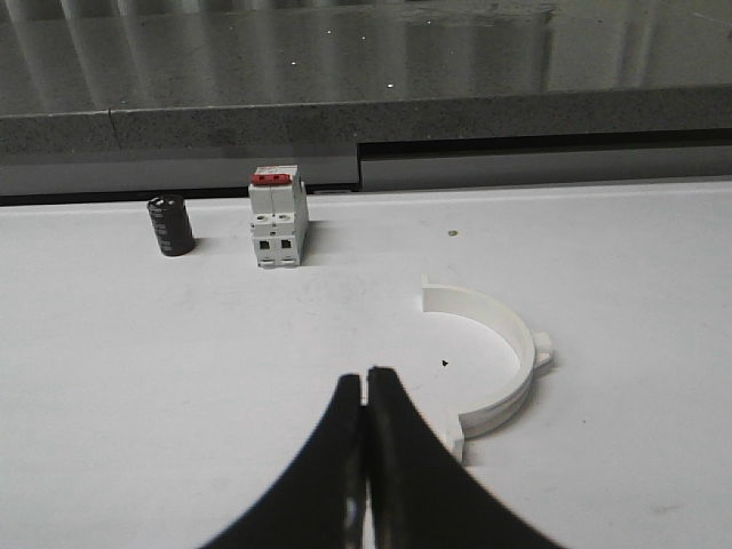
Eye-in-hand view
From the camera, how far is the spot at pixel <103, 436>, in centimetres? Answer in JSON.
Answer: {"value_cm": 32.6}
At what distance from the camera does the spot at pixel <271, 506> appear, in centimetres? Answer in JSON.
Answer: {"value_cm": 6.9}
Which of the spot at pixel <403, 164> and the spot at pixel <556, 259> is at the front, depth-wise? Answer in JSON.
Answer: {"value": "spot at pixel <556, 259>"}
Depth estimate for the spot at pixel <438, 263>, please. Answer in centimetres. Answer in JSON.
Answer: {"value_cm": 46.0}
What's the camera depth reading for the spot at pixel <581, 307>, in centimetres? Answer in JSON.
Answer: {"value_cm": 40.2}
